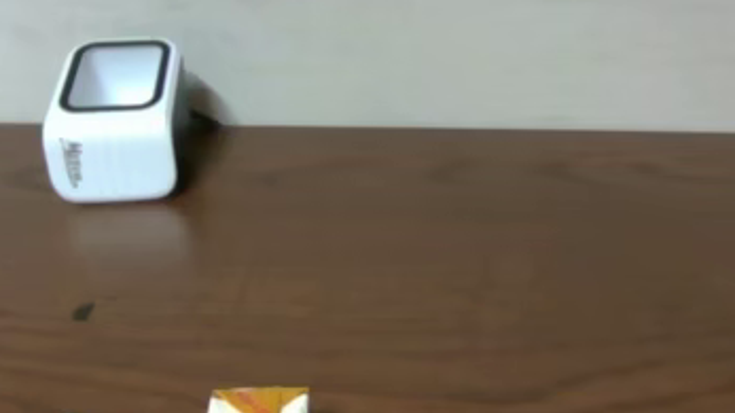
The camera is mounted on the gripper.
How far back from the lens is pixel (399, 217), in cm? 47.8 cm, roughly.
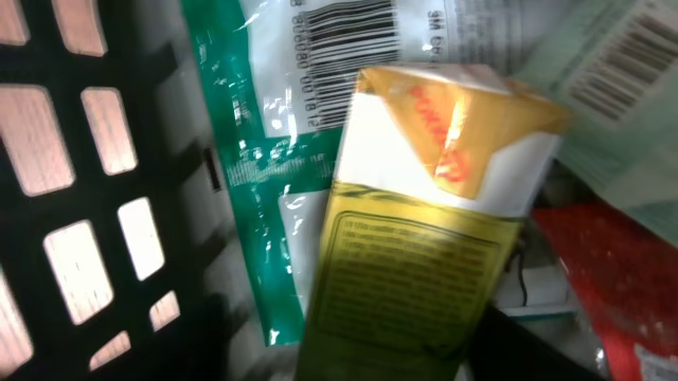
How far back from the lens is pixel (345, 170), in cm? 6.5 cm, roughly.
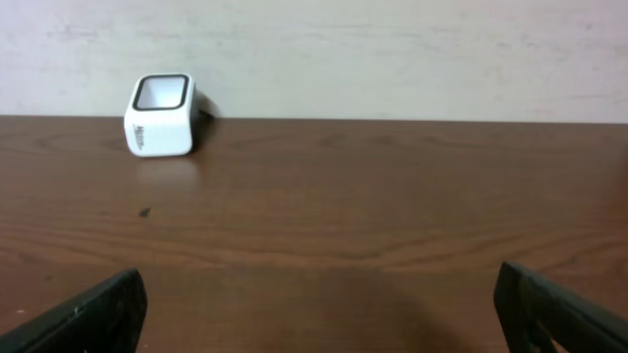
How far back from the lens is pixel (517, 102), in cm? 59.0 cm, roughly.
